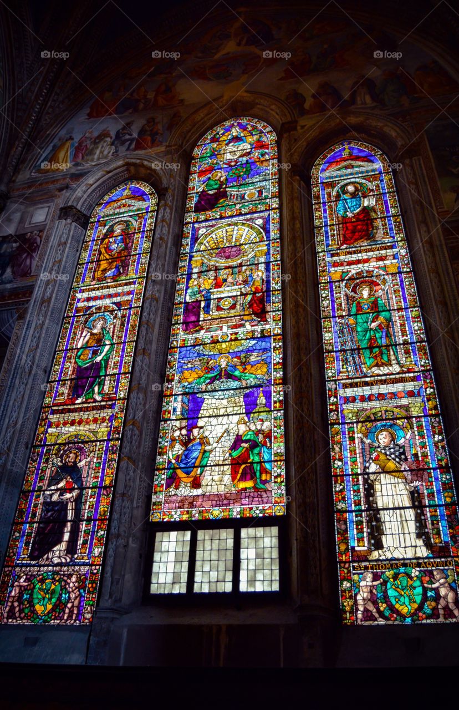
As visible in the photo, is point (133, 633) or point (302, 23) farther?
point (302, 23)

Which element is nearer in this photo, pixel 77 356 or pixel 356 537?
pixel 356 537

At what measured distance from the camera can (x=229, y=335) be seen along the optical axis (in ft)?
34.3

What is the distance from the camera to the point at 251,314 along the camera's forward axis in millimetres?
10617

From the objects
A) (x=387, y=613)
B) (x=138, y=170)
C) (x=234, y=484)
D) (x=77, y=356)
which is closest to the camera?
(x=387, y=613)

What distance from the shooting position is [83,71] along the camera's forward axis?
52.0 ft

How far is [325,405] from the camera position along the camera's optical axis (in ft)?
30.6

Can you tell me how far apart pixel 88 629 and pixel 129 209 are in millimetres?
8091

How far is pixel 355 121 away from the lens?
41.8 ft

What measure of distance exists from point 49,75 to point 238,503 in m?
11.3

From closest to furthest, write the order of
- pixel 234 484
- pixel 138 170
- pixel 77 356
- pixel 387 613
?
1. pixel 387 613
2. pixel 234 484
3. pixel 77 356
4. pixel 138 170

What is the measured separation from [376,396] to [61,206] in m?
7.66

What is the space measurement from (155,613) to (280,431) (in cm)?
282

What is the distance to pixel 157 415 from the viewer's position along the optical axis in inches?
392

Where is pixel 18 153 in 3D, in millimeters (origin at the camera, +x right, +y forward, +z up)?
(-4588, 14695, 4383)

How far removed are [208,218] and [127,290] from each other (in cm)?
208

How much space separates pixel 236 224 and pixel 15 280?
164 inches

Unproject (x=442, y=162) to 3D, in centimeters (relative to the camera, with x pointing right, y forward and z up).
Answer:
(363, 1150, 327)

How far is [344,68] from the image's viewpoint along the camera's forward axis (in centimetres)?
1379

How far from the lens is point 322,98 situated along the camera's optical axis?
13438 millimetres

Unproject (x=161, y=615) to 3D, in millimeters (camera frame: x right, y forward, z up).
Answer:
(-822, 8180, -3158)

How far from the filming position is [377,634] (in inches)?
292
